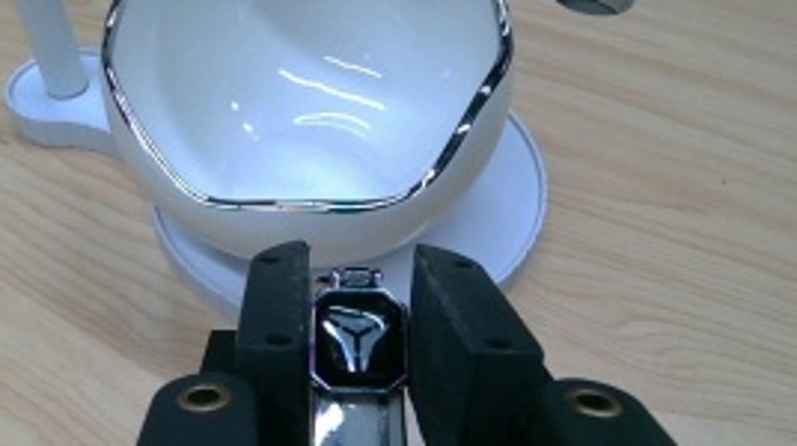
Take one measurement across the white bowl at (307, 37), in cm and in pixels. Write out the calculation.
True size ≈ 12.0 cm
Opposite edges: (105, 92), (507, 92)
Size in pixels = 507 - 105 = 402 px
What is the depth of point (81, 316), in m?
0.250
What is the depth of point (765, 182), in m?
0.291
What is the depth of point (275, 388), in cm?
7.7
